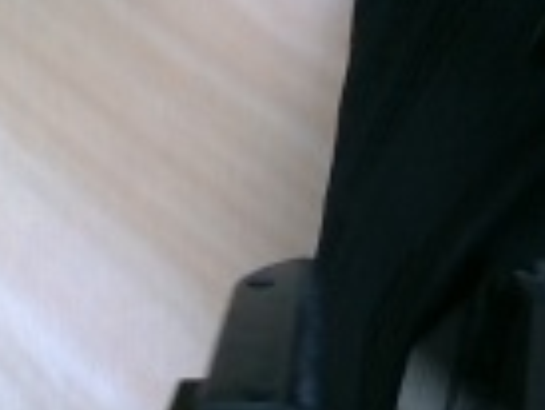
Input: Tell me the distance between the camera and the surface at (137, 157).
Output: 228 mm
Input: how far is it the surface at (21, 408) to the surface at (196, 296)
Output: 53 mm
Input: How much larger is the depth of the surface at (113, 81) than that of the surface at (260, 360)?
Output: 146 mm
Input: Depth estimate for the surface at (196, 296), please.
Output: 225 mm
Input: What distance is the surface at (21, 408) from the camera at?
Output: 225 mm
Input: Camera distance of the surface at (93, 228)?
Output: 227 mm
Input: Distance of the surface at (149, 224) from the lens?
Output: 226 mm
